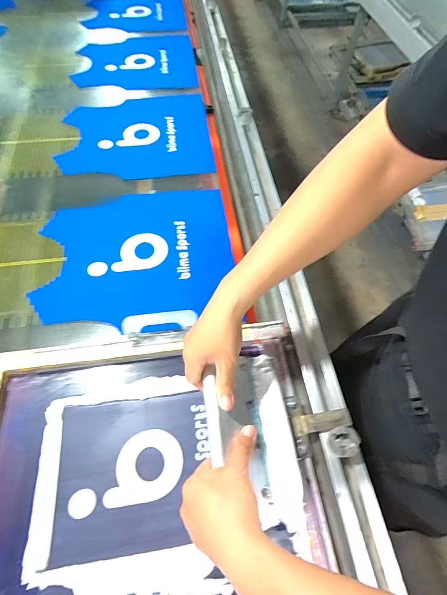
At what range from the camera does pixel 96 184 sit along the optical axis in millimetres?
703

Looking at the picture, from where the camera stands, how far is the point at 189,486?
34.6 cm

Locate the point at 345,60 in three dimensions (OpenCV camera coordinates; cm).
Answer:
(84.6, -164.7, 212.9)

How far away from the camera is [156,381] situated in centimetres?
49.9

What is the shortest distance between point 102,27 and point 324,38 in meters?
1.700

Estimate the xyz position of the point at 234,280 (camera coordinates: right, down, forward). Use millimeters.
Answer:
(13, -20, 368)

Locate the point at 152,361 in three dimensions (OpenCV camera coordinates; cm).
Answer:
(-11.9, 10.7, 51.4)

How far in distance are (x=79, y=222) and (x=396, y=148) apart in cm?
59.4

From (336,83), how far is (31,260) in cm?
242.7

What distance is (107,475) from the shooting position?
1.441 feet

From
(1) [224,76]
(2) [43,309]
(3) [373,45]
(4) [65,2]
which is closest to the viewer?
(2) [43,309]

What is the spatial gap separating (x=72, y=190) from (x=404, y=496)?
852mm

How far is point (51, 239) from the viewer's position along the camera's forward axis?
639 mm

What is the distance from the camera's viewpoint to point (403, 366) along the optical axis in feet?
1.283

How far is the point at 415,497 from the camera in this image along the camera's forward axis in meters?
0.426

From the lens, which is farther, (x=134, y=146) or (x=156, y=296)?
(x=134, y=146)

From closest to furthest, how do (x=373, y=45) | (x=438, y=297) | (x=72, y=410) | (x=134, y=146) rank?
1. (x=438, y=297)
2. (x=72, y=410)
3. (x=134, y=146)
4. (x=373, y=45)

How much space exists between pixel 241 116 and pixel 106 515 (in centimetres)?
86.7

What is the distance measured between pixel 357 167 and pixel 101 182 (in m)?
0.591

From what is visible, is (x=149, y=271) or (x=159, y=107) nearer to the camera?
(x=149, y=271)

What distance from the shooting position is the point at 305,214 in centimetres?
32.6

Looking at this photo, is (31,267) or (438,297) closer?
(438,297)

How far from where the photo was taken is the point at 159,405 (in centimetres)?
48.4
